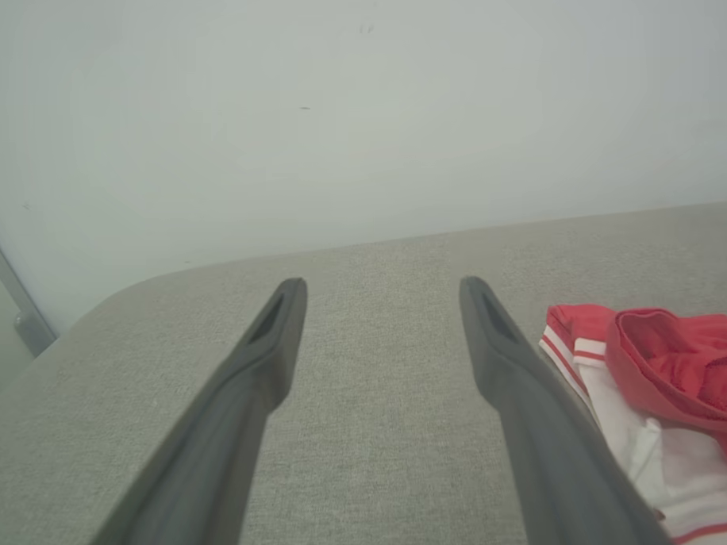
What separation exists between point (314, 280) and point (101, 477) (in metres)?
0.24

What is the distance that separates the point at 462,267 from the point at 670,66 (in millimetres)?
485

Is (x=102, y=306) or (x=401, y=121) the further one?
(x=401, y=121)

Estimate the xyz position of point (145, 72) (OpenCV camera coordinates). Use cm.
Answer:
(-32.2, -29.7, 58.3)

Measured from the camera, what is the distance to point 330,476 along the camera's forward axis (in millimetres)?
228

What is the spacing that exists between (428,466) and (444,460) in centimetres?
1.0

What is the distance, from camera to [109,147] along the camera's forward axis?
0.65 meters

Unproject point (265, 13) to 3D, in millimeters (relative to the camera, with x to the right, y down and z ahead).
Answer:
(-136, -359, 532)

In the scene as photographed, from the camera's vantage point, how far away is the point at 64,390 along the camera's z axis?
1.155ft

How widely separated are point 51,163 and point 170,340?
0.51m

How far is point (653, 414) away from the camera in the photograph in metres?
0.17

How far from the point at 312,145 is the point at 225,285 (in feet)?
0.89

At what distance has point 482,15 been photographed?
51.0 centimetres

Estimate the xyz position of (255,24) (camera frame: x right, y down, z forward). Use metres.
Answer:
(-0.151, -0.347, 0.540)

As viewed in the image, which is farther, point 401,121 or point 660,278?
point 401,121

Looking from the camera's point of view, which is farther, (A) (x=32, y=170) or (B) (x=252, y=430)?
(A) (x=32, y=170)

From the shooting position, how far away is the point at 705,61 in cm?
51.0

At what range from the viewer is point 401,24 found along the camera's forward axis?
52.4cm

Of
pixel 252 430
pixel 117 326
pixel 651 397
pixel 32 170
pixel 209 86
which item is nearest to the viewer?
pixel 252 430

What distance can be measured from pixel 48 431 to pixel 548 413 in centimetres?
37.9

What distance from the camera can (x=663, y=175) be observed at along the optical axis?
598 mm

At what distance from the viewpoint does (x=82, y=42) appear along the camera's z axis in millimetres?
568

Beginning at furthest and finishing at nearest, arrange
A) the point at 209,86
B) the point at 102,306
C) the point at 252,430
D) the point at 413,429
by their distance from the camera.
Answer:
the point at 209,86
the point at 102,306
the point at 413,429
the point at 252,430
